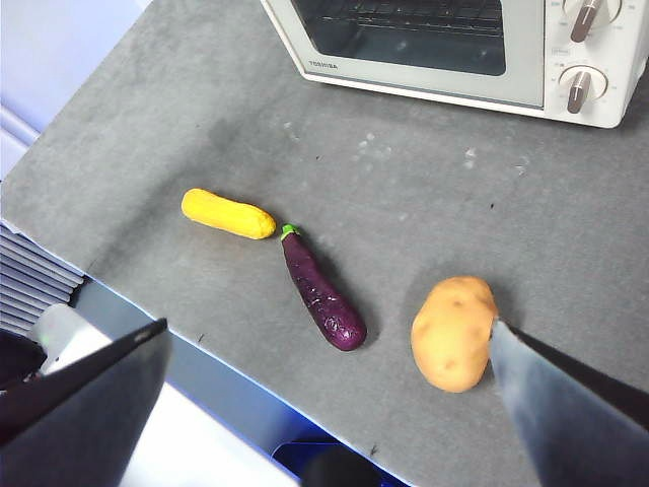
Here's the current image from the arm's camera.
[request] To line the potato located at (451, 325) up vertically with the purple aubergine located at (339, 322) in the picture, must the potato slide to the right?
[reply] No
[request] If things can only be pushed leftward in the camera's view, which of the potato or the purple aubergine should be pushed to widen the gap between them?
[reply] The purple aubergine
